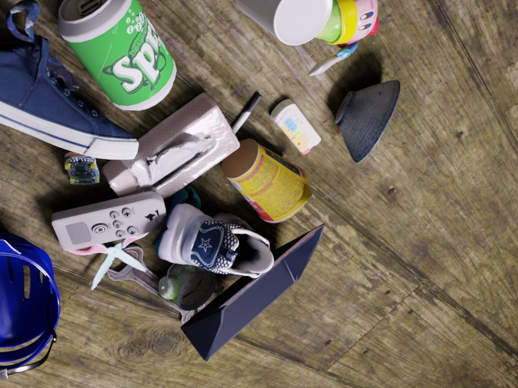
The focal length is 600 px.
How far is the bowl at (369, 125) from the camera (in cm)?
90.5
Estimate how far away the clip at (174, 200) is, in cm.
91.4
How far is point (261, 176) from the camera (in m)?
0.840
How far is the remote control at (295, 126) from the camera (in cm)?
90.9
